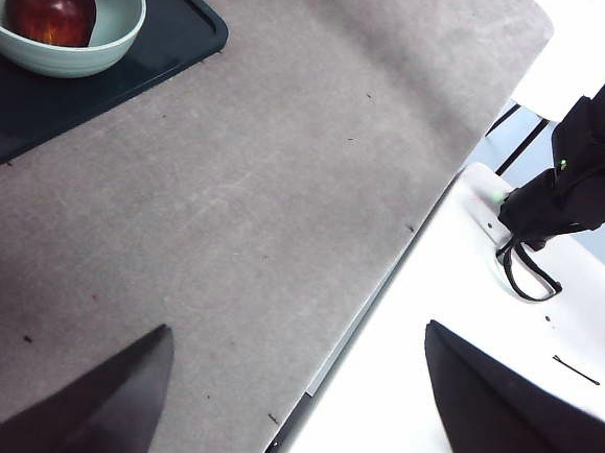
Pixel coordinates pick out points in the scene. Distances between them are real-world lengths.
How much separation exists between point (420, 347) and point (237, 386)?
0.535 ft

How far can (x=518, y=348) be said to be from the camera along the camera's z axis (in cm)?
44.3

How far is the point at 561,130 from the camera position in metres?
0.421

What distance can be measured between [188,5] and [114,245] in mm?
264

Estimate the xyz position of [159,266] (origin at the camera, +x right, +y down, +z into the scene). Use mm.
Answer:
(-101, 28, 334)

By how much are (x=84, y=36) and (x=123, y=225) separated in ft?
0.479

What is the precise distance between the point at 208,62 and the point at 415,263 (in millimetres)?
268

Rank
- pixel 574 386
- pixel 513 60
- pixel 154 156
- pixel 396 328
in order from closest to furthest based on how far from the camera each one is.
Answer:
pixel 154 156 < pixel 396 328 < pixel 574 386 < pixel 513 60

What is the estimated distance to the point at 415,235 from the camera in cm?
45.8

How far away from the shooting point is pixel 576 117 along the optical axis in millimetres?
402

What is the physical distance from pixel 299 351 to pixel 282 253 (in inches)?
3.09

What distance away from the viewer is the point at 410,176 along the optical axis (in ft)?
1.595

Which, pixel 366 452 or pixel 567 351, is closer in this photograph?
pixel 366 452

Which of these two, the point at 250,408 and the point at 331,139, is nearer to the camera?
the point at 250,408

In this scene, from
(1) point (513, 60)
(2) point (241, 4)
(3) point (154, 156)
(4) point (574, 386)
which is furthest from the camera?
(1) point (513, 60)

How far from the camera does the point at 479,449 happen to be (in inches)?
3.69

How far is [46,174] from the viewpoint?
0.329 meters

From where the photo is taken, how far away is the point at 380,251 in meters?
0.425

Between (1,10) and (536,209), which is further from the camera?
(536,209)

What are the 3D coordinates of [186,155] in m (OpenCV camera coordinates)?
(-0.094, -0.058, 0.385)

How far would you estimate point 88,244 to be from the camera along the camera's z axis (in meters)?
0.320

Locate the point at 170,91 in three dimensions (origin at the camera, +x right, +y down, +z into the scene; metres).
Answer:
(-0.113, -0.117, 0.408)

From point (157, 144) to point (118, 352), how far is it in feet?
0.541
